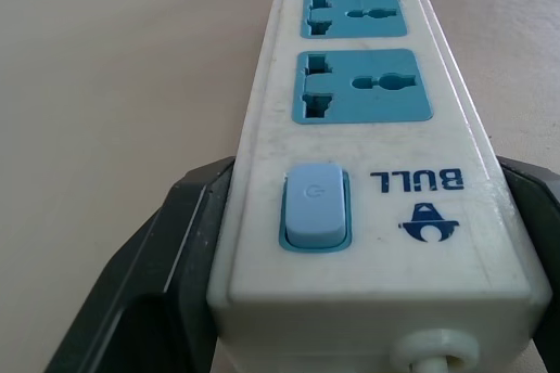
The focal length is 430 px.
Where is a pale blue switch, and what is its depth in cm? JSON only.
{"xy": [314, 208], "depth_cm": 7.4}
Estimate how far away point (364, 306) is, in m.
0.067
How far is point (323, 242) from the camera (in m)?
0.071
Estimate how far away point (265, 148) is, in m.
0.092
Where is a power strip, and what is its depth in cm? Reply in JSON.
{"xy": [377, 256], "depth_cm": 7.0}
